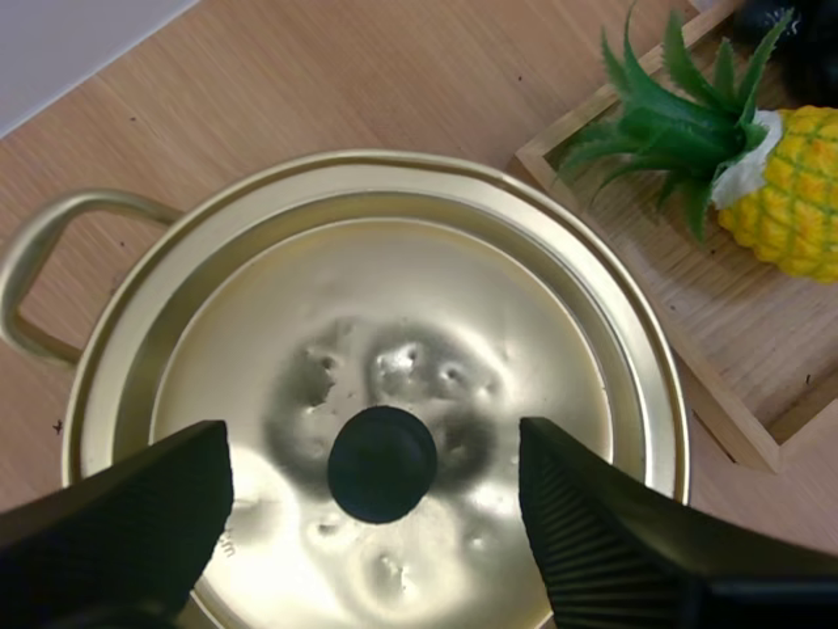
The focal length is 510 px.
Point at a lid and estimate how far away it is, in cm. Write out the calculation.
Location: (411, 285)
Endpoints: (73, 390), (678, 390)
Size in pixels = 678 - 73 = 605 px
Actual size ≈ 16.6 cm
Distance = focal length × actual size / size in pixels = 510 × 16.6 / 605 = 14.0 cm
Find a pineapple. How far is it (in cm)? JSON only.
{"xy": [737, 157], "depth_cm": 17.0}
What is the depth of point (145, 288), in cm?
13.9
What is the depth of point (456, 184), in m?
0.146
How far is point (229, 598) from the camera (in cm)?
13.7
